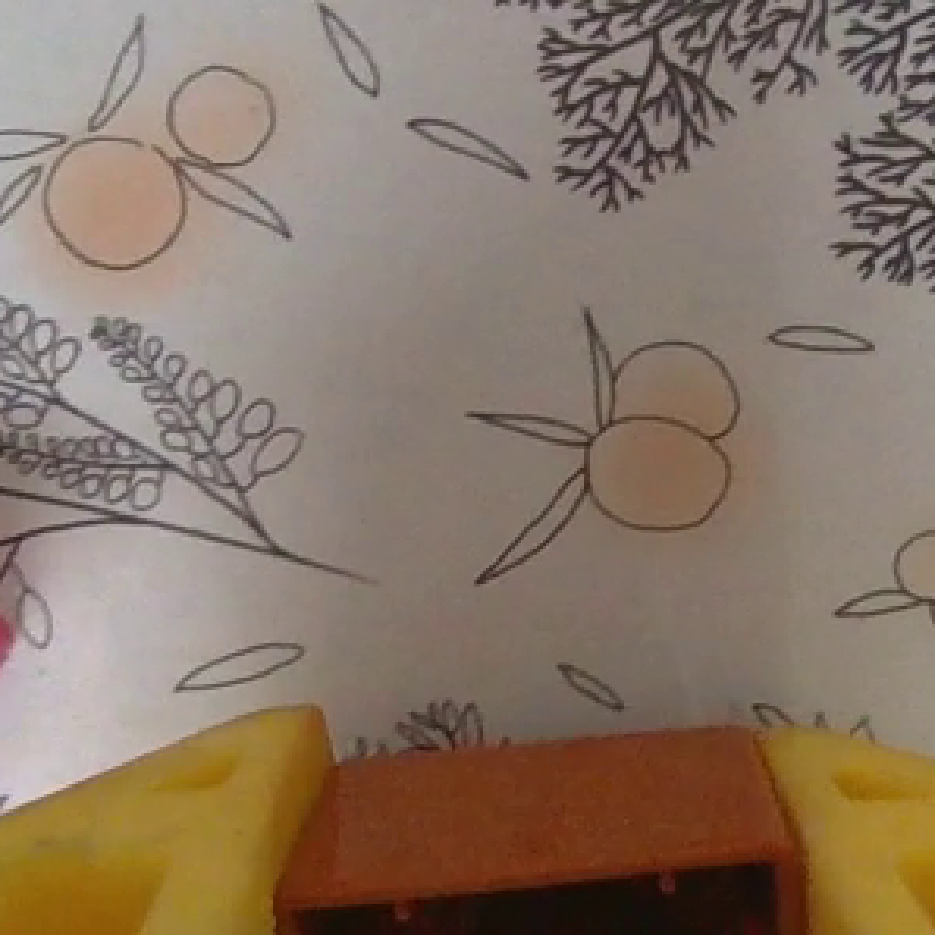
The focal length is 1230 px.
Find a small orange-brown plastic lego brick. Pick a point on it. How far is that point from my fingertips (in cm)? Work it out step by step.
Where the fingertips would meet: pixel (548, 779), depth ≈ 9.3 cm
Small orange-brown plastic lego brick: pixel (582, 902), depth ≈ 8.1 cm
Forward = object depth − fingertip depth = 8.1 − 9.3 = -1.2 cm
Right of the fingertips ≈ 0.2 cm
Down from the fingertips ≈ 0.3 cm
Straight-line distance = √(forward² + right² + down²) = √((-1.2)² + 0.2² + 0.3²) = 1.3 cm
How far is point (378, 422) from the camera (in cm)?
9.7
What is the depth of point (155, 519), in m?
0.099
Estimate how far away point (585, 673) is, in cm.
9.7
